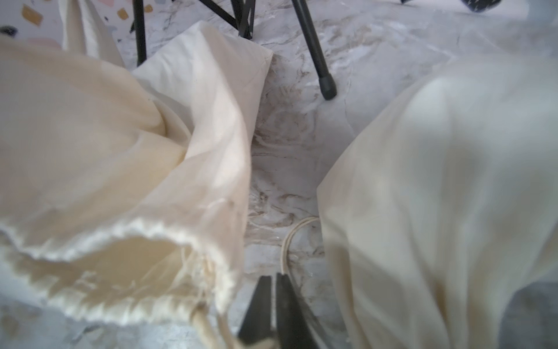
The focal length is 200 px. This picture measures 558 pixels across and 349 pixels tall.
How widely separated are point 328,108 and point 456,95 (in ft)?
0.510

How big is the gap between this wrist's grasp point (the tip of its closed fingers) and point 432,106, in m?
0.112

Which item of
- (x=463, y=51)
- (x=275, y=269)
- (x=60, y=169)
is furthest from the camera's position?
(x=463, y=51)

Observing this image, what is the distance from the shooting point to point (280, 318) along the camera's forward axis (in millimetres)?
67

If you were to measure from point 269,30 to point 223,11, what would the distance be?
0.262 ft

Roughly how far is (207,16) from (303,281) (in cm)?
50.1

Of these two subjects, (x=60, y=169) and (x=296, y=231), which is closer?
(x=60, y=169)

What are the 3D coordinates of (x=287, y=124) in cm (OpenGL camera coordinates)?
(1.5, 5.6, -24.0)

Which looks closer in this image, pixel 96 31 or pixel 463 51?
pixel 96 31

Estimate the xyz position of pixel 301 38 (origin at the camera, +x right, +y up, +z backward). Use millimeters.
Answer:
(43, 203, -315)

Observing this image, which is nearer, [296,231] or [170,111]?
[170,111]

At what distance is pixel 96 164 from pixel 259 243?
0.136 meters

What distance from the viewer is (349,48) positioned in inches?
11.14

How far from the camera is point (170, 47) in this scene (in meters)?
0.190

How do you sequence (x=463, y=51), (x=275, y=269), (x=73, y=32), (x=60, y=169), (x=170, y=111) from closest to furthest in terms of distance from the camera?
(x=60, y=169) < (x=170, y=111) < (x=275, y=269) < (x=73, y=32) < (x=463, y=51)

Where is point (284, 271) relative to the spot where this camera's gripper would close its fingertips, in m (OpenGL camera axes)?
(0.008, -0.029, -0.074)

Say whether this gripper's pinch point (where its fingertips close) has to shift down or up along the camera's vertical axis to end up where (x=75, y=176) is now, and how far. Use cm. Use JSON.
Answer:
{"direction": "up", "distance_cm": 5.0}

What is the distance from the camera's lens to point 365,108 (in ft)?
0.752

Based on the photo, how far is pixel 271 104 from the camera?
26.1 cm

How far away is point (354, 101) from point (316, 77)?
6.4cm

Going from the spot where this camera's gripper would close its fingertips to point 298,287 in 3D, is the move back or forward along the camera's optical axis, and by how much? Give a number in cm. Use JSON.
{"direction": "forward", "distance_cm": 6.7}

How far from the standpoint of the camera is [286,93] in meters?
0.265

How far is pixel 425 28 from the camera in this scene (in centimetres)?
27.5

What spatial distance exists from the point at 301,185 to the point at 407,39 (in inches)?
9.90

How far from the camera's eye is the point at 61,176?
71 mm

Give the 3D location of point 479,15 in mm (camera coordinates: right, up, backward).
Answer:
(294, 211, -279)

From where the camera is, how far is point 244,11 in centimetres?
30.0
